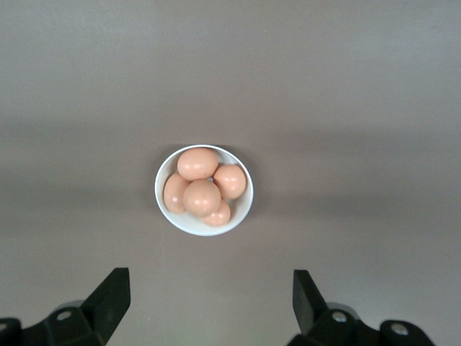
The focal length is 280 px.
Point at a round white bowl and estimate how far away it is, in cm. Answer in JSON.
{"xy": [186, 223], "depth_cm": 35.9}
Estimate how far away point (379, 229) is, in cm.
40.7
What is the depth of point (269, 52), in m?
0.328
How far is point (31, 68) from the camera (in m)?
0.336
